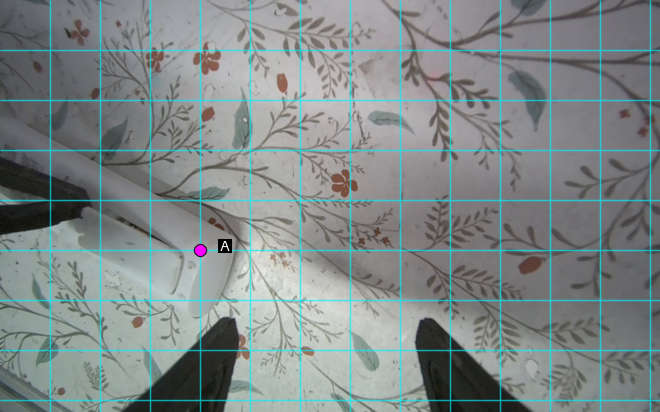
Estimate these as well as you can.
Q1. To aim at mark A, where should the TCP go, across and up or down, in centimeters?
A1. Left by 6.8cm, then up by 0.9cm.

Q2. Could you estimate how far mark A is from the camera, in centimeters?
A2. 12.4cm.

